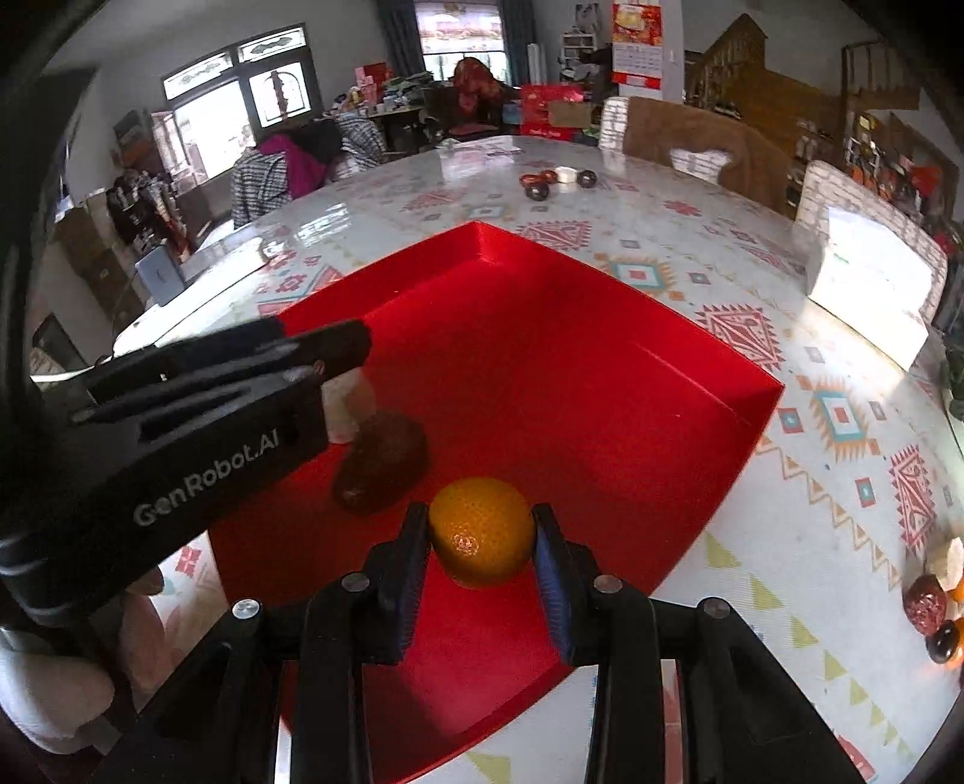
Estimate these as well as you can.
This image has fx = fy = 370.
Relative to the tray located at (540, 374), where is the orange tangerine located at (483, 529) along the camera's left/right, up/down and forward/back axes? Measure in mm. Roughly is fine. Count right and down and forward as positive. Return JSON.
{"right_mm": -31, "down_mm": 53, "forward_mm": -88}
Given a maximum jaw aperture of 10 millimeters, is the orange tangerine located at (483, 529) narrow enough to be grasped between the jaws? Return JSON.
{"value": false}
